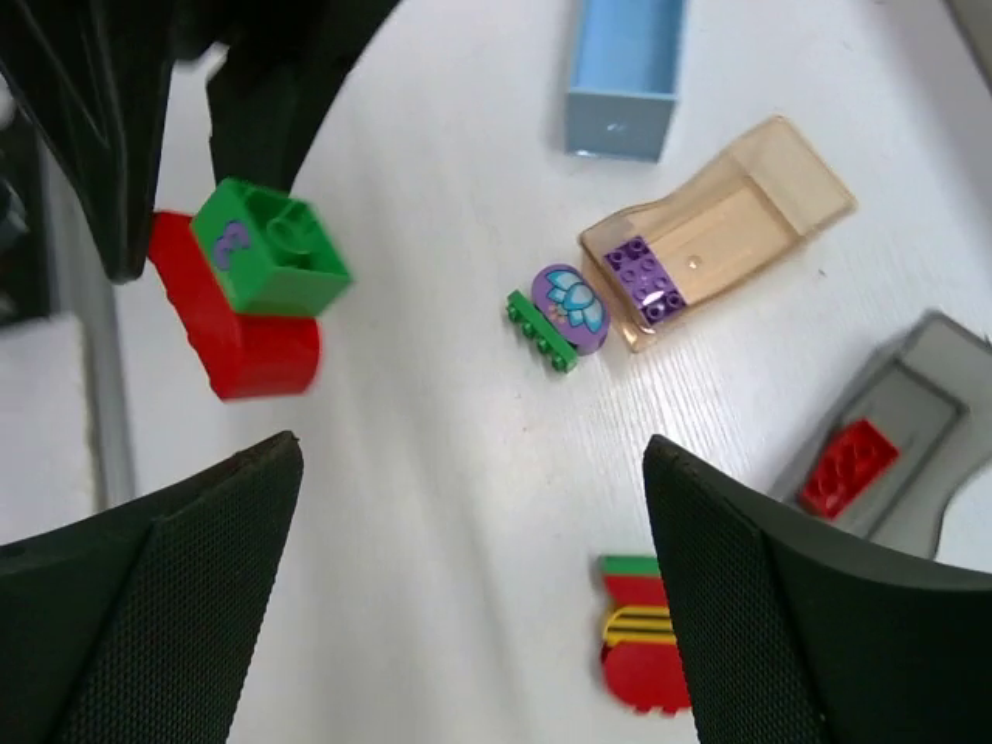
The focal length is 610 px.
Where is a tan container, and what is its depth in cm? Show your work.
Pixel: (721, 225)
Endpoints: (683, 186), (746, 280)
Span in pixels = sqrt((746 - 683)^2 + (280 - 186)^2) = 113 px
Physical span ≈ 8.3 cm
Distance = focal length * physical span / span in pixels = 610 * 8.3 / 113 = 44.8 cm
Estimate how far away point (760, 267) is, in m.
0.442
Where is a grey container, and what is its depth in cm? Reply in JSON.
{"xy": [907, 427], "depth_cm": 40.9}
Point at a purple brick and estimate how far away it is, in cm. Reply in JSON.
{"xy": [647, 279], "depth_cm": 42.6}
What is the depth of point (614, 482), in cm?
42.1
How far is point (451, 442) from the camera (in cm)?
43.8
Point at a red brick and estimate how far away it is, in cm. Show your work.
Pixel: (845, 467)
Endpoints: (823, 451), (863, 490)
Span in pixels = sqrt((863 - 823)^2 + (490 - 451)^2) = 56 px
Physical span ≈ 3.4 cm
Distance = focal length * physical span / span in pixels = 610 * 3.4 / 56 = 37.0 cm
